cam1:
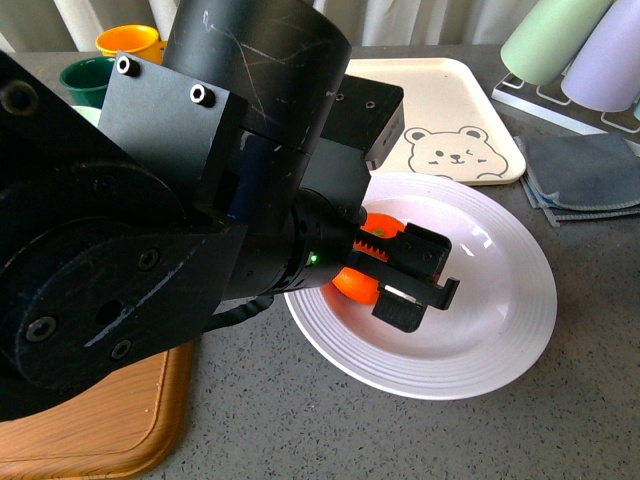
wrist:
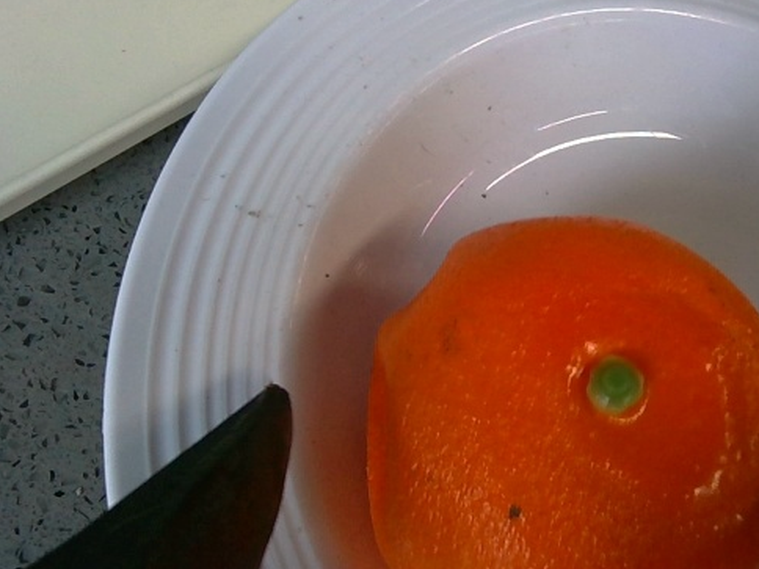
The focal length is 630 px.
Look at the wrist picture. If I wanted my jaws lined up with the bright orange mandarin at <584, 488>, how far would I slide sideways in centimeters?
right: 0.6
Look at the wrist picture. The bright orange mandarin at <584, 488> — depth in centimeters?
8.4
